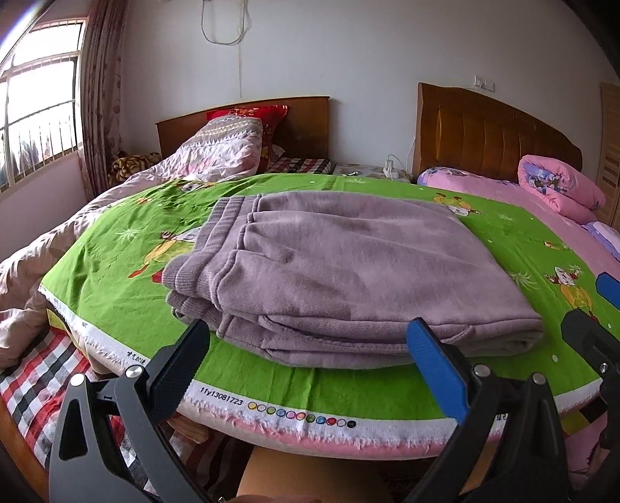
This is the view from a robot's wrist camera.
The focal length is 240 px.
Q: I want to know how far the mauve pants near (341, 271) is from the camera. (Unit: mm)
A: Approx. 175 mm
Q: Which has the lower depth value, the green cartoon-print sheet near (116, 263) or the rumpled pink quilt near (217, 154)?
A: The green cartoon-print sheet
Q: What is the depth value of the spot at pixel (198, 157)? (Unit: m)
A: Approx. 1.232 m
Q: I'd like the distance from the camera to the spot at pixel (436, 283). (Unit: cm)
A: Approx. 16.0 cm
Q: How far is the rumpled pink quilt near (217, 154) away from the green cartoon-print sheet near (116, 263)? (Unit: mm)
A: Approx. 1087 mm
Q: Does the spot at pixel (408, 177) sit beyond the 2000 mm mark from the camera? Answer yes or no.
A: No
